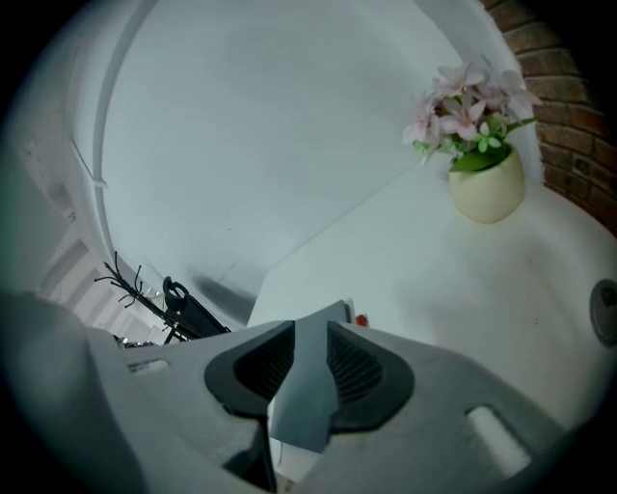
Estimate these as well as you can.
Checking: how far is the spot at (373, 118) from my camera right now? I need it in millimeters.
306 mm
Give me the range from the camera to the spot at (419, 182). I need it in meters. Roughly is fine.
0.30 m
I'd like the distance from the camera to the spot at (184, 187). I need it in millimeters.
486 mm
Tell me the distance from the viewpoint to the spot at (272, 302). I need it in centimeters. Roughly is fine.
45 cm
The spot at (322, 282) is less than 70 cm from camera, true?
yes
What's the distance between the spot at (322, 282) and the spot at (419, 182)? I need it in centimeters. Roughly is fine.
35 cm
